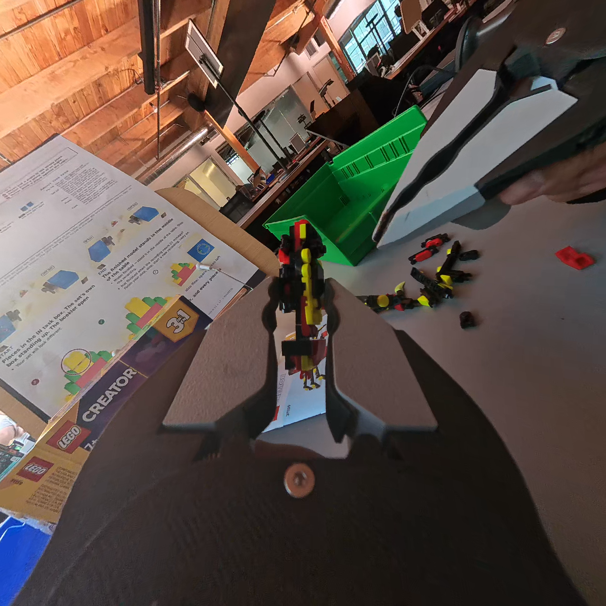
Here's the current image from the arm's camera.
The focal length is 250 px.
Less than 20 cm from the camera: is that where pixel (369, 343) is?
A. No
B. Yes
Answer: B
Work out how far pixel (520, 31) is from the camera's viewpoint.
A. 4.0 cm
B. 6.9 cm
C. 12.0 cm
Answer: C
How far from pixel (520, 31) is pixel (44, 446)?
A. 39.3 cm
B. 144.2 cm
C. 20.5 cm
D. 75.3 cm
Answer: A
What distance is pixel (577, 177) from the camera at?
A. 23.9 cm
B. 13.5 cm
C. 7.6 cm
Answer: B
What's the depth of pixel (44, 446) in this frame?
A. 70.6 cm
B. 133.7 cm
C. 37.2 cm
D. 19.7 cm
Answer: D
Order pixel (588, 217) and pixel (589, 109) by distance to the camera: which is closest?
A. pixel (589, 109)
B. pixel (588, 217)
Answer: A
So how far away from us is pixel (121, 12) in this picture?
A. 325.7 cm
B. 485.3 cm
C. 723.0 cm
Answer: A
